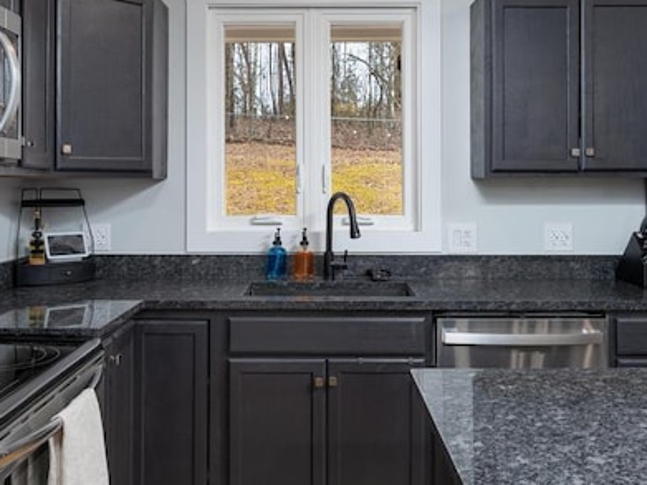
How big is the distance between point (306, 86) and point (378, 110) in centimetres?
34

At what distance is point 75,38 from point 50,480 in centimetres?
163

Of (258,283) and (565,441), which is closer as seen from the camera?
(565,441)

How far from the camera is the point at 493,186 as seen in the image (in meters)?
2.96

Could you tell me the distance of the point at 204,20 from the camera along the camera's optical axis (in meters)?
2.89

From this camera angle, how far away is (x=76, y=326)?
1.92 metres

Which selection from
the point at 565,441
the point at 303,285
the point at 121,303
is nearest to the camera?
the point at 565,441

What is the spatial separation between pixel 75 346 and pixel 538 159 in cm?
186

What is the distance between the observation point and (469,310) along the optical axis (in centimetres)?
239

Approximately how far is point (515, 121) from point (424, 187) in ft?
1.60

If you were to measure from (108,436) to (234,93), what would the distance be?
1.58m

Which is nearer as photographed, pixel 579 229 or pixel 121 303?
pixel 121 303

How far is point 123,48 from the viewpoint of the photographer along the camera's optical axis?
2576mm

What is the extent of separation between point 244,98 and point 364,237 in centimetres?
83

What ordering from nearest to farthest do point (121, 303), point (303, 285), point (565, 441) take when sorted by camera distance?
point (565, 441), point (121, 303), point (303, 285)

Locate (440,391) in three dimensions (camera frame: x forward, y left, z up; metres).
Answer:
(1.32, -0.23, -0.29)

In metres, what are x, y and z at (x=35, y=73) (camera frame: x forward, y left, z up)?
(2.30, 1.01, 0.59)

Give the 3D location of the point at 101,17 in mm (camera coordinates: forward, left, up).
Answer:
(2507, 850, 863)

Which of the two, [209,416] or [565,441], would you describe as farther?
[209,416]

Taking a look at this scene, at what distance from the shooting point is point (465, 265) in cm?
296

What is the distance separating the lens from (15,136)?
74.2 inches

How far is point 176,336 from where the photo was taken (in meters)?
2.38

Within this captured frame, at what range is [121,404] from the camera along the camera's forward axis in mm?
2239
